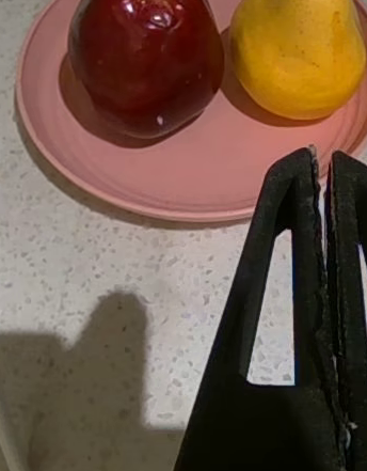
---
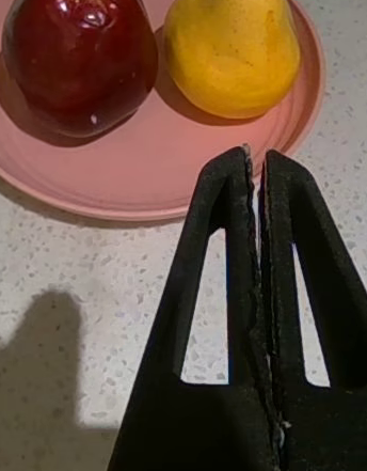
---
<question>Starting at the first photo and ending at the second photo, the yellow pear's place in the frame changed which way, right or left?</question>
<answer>left</answer>
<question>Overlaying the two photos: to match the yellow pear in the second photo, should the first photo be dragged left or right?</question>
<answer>left</answer>
